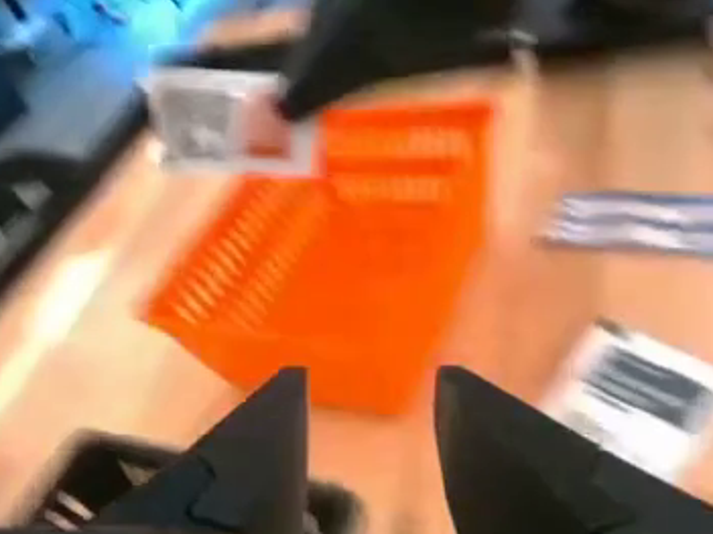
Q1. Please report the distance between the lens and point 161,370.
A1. The range from the camera to point 161,370 is 331 millimeters.

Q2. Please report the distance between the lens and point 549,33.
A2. The range from the camera to point 549,33 is 423 millimeters.

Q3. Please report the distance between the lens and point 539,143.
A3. The range from the camera to point 539,143 is 378 millimeters.

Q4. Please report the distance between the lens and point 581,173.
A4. The range from the camera to point 581,173 is 348 millimeters.

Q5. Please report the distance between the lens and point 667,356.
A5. The range from the camera to point 667,356 is 251 millimeters.

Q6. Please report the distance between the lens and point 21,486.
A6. The range from the camera to point 21,486 is 300 millimeters.

